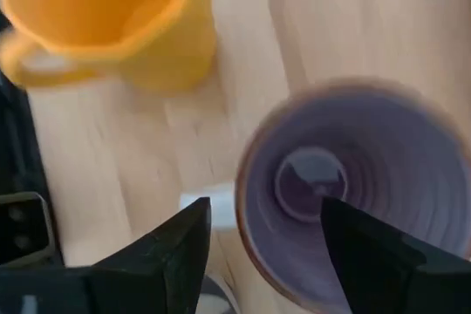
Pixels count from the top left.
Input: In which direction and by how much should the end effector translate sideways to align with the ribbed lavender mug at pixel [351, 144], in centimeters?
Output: right: 4.6 centimeters
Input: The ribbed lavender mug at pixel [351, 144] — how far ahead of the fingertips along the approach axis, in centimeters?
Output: 4.8 centimeters
